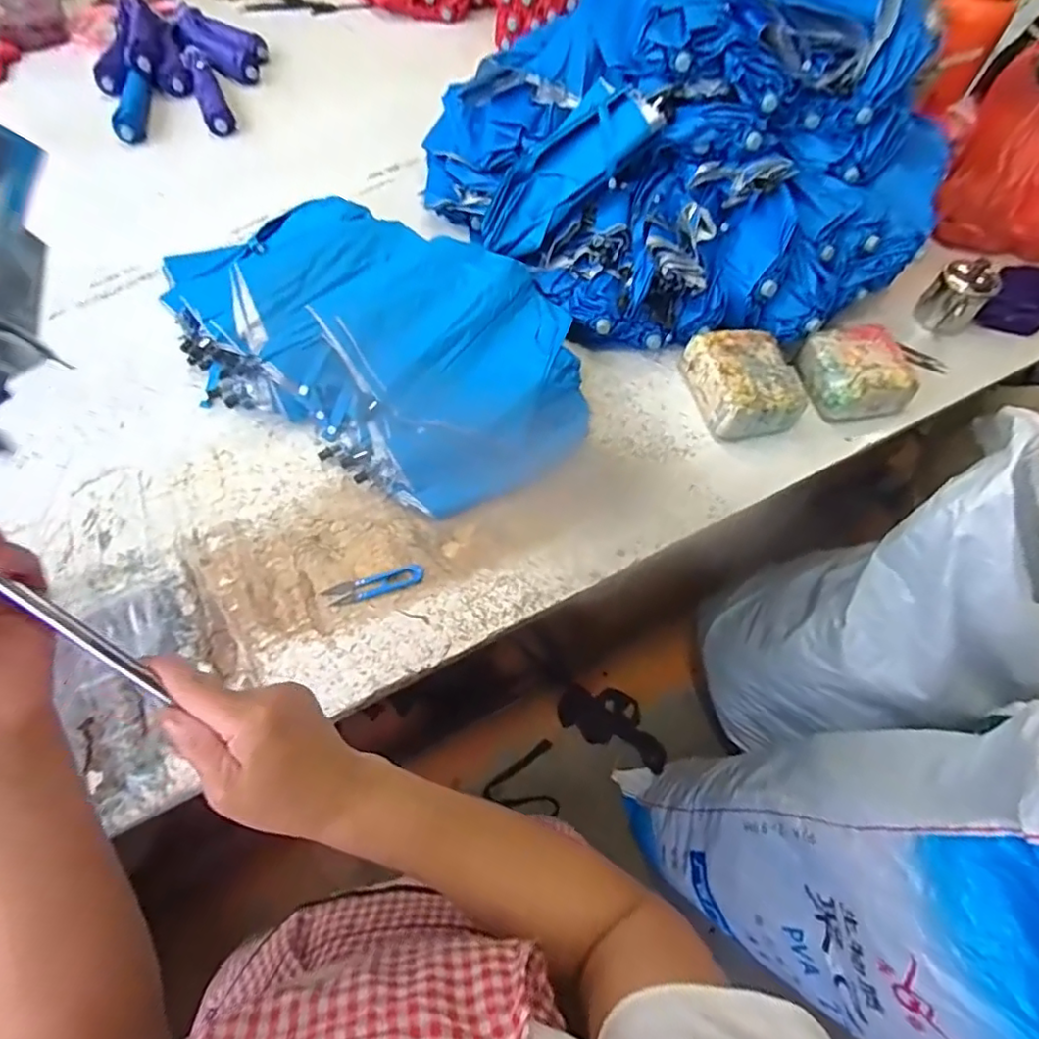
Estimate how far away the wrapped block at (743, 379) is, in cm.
81.4
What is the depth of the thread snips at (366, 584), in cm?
68.0
